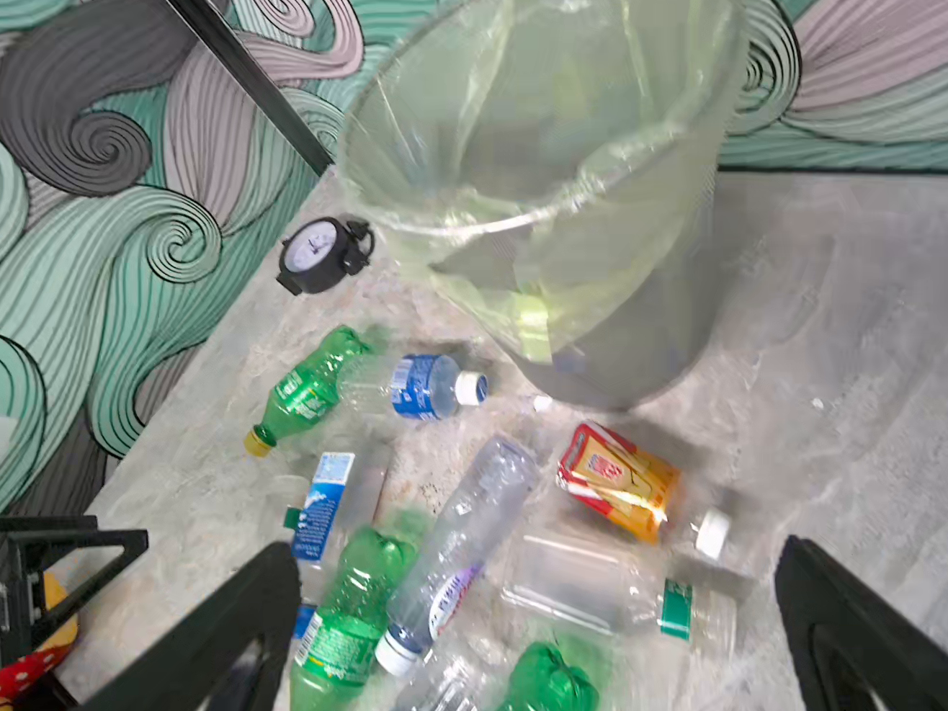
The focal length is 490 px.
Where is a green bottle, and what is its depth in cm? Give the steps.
Location: (336, 650)
Edges: (311, 621), (375, 647)
Span in pixels = sqrt((375 - 311)^2 + (647 - 621)^2) = 69 px
True span: about 5.5 cm
Distance = focal length * true span / span in pixels = 490 * 5.5 / 69 = 39.1 cm
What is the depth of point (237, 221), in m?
0.805
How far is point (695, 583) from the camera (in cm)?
37.3
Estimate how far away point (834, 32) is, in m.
0.453
